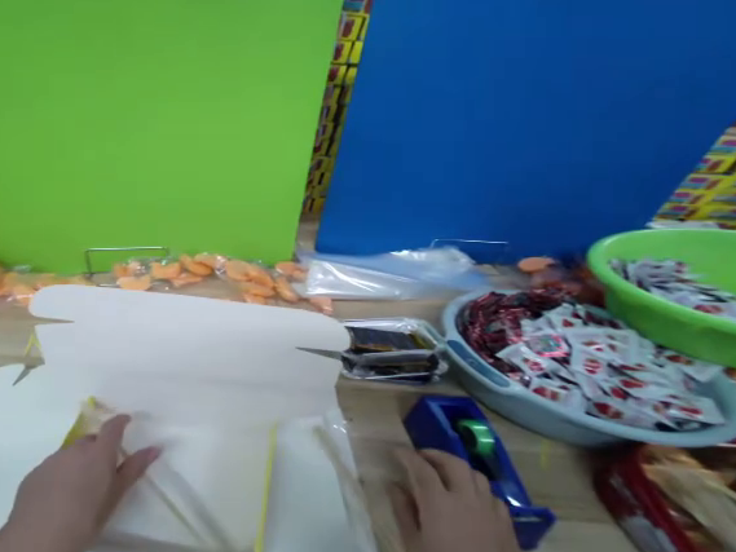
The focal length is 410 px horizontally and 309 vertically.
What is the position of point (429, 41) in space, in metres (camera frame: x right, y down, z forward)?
(0.090, -0.468, 0.645)

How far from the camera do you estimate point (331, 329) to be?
1.104 feet

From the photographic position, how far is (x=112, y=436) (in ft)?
1.002

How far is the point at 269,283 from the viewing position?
2.310ft

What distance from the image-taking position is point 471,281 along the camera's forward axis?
3.046ft

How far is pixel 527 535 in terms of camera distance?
1.372 ft

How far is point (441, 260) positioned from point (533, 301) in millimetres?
251

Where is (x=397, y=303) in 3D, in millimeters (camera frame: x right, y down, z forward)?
(46, 65, 817)

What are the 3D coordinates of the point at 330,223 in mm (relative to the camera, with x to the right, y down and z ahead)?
(-72, -137, 821)

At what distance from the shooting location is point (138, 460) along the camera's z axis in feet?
1.020

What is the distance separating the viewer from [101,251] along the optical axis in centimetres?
63.6

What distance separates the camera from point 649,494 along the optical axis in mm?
483

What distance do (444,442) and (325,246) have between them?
513 millimetres

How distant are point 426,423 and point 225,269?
1.375 feet

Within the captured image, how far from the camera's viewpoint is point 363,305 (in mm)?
765

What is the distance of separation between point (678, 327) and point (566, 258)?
39.5cm

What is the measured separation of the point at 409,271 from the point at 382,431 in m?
0.431
